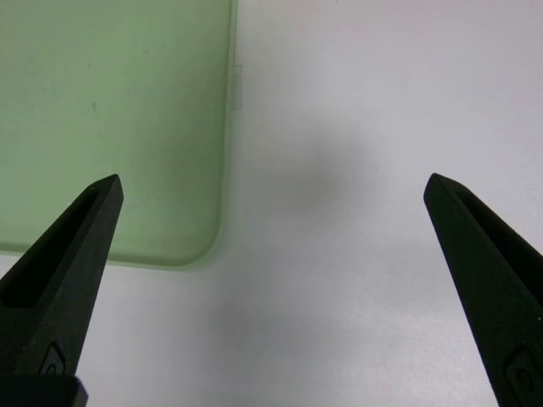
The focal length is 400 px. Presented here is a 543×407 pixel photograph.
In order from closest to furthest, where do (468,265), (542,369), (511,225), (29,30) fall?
(542,369), (468,265), (511,225), (29,30)

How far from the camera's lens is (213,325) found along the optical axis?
0.265 m

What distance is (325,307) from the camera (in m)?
0.255

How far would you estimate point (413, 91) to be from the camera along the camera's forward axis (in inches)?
9.96

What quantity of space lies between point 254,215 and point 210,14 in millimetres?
143

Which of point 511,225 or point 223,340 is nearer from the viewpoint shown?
point 511,225

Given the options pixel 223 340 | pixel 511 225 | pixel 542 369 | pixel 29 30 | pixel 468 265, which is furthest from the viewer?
pixel 29 30

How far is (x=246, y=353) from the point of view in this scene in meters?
0.261

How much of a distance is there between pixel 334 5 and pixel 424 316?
8.07 inches

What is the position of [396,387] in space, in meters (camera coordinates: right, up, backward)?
(0.075, -0.112, -0.246)

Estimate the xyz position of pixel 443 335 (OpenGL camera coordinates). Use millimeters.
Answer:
(101, -78, -243)

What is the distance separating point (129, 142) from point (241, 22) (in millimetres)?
116

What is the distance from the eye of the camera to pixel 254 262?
0.263 m

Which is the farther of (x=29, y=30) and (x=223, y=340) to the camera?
(x=29, y=30)

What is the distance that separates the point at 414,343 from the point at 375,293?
0.037 meters

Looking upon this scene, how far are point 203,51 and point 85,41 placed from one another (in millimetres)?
95

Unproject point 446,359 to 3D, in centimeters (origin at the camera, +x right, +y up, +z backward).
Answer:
(10.3, -9.2, -24.2)

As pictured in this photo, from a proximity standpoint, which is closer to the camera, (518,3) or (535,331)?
(535,331)

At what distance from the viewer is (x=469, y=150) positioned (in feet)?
0.808

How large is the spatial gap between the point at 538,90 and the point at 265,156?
0.164 metres

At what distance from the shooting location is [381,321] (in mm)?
249

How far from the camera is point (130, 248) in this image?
0.904 ft

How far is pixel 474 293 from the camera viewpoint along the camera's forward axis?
0.316 feet
